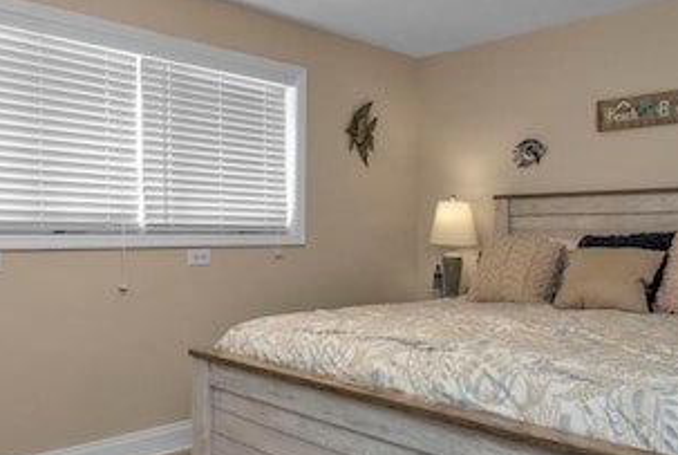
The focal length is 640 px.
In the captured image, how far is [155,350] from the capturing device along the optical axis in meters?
3.49

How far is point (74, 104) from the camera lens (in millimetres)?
3266

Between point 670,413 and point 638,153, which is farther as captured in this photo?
point 638,153

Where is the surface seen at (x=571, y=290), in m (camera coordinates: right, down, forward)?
(1.13, 0.30, 2.99)

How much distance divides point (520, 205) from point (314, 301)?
1495 mm

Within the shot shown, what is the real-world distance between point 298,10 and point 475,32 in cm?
120

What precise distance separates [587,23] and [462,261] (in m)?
1.71

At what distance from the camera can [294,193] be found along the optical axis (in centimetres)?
412

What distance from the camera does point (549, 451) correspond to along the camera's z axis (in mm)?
1486

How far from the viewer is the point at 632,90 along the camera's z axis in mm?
3649

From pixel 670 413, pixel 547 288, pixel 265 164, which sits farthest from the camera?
pixel 265 164

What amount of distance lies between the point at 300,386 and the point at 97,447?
1.58 meters

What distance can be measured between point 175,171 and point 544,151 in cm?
229

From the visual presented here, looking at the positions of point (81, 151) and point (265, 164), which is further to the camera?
point (265, 164)

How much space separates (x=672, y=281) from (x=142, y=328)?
2.63m

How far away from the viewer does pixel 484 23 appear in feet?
13.2

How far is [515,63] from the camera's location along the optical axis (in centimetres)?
425

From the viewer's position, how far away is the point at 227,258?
379cm

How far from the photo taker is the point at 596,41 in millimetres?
3812

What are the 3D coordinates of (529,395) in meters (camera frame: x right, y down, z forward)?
(0.50, 0.44, 1.63)

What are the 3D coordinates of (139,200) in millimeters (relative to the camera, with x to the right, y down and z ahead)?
(-1034, -137, 3469)

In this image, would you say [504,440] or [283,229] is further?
[283,229]

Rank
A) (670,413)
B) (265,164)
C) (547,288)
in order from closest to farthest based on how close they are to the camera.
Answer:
(670,413)
(547,288)
(265,164)
